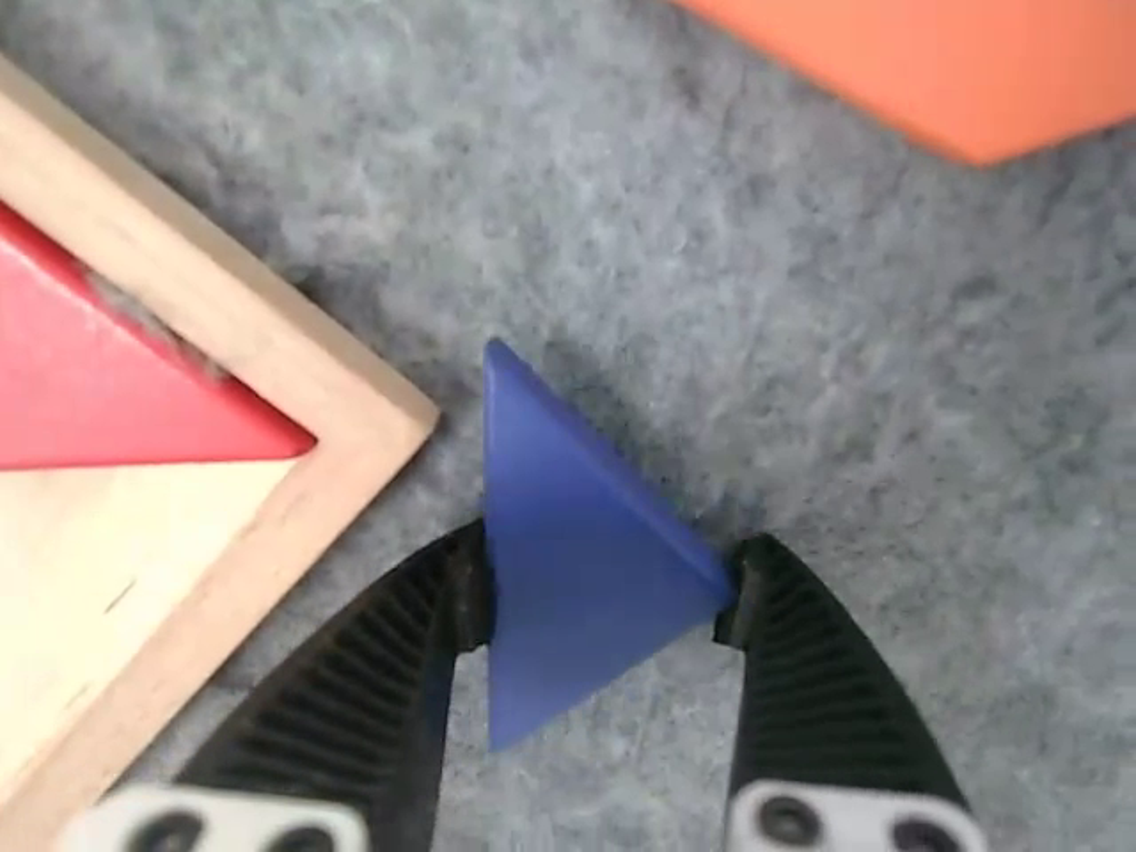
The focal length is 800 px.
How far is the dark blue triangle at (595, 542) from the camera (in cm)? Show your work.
Actual size ≈ 3.1 cm
Endpoints: (489, 545), (700, 540)
Size in the image = √((700 − 489)² + (545 − 540)²) = 211 px
Distance from the camera = focal length × actual size ÷ size in the image = 800 × 3.1 ÷ 211 = 11.8 cm
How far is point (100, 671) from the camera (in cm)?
13.4
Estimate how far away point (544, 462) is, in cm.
11.1
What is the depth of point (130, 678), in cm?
13.3
